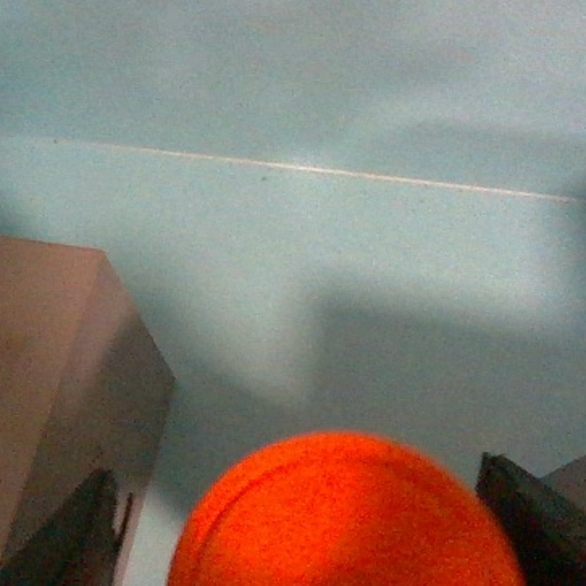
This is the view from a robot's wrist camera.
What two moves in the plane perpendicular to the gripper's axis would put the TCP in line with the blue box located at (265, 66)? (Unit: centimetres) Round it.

1 cm right / 4 cm up

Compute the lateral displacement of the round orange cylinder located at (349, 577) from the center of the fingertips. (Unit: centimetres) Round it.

1 cm right

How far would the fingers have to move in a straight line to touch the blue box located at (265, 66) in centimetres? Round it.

approximately 15 cm

